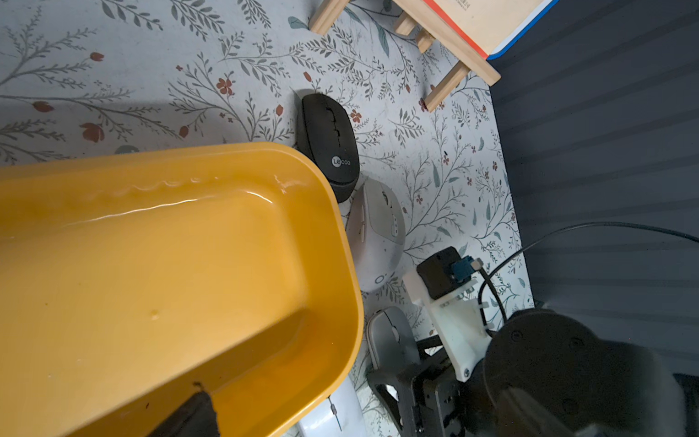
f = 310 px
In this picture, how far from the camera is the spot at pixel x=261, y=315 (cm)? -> 23.9
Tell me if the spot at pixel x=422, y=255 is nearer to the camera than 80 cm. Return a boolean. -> True
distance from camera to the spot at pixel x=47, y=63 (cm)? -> 18.7
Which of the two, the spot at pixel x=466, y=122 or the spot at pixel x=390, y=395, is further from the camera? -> spot at pixel x=466, y=122
